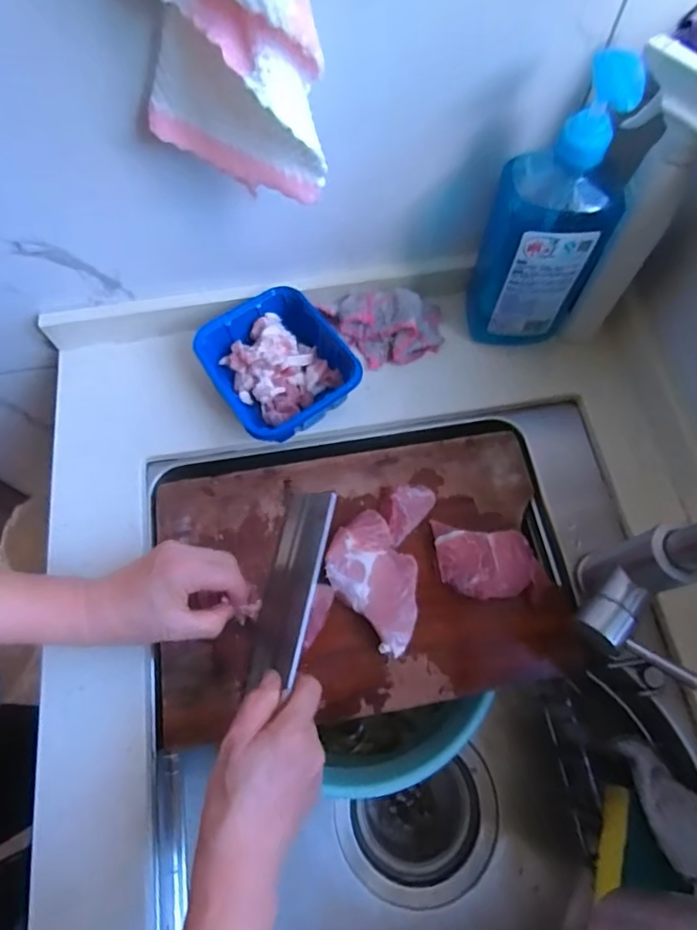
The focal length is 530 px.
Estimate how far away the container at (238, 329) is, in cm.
53.7
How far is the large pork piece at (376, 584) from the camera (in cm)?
48.6
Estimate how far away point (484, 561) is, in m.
0.477
